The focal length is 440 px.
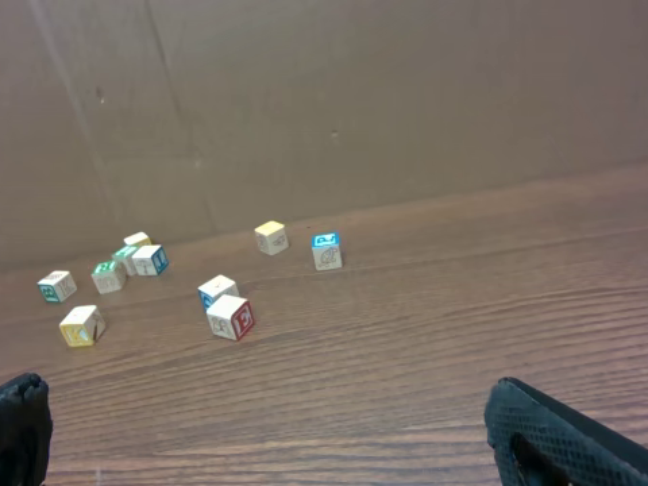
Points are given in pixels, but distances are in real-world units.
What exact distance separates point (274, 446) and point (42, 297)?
17.12 inches

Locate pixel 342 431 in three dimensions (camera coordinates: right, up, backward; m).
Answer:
(0.012, -0.130, -0.306)

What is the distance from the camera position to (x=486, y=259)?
466mm

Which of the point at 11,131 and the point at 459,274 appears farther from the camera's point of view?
the point at 11,131

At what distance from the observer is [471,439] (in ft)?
0.942

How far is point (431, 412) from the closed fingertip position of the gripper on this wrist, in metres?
0.245

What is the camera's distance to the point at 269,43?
52.8 centimetres

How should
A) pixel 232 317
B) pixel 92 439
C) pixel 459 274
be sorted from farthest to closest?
1. pixel 459 274
2. pixel 232 317
3. pixel 92 439

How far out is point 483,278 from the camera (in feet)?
1.437

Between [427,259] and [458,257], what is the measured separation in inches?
1.24

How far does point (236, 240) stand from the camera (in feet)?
2.008

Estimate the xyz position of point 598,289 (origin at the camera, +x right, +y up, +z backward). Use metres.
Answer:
(0.233, -0.040, -0.398)

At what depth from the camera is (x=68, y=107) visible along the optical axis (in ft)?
1.824

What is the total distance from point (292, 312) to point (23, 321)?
35.0cm

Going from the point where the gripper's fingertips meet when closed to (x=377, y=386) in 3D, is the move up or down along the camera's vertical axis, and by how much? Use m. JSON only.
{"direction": "down", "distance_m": 0.074}

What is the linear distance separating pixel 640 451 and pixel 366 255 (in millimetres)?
444

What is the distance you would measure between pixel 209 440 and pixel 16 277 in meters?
0.510

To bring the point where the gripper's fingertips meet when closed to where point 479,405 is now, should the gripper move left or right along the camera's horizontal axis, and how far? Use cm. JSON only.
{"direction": "right", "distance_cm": 11.5}

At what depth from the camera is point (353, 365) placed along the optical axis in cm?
36.0

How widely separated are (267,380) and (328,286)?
13.7 cm

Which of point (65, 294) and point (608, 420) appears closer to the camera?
point (608, 420)

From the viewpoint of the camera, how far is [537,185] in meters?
0.605

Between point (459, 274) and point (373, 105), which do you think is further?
point (373, 105)

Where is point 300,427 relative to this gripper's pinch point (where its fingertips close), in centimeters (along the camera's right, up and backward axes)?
(-0.7, -9.7, -21.8)

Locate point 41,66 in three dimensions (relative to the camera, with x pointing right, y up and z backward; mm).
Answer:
(-369, 230, -531)

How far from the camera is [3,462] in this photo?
0.072m

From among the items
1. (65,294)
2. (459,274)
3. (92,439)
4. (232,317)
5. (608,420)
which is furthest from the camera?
(65,294)
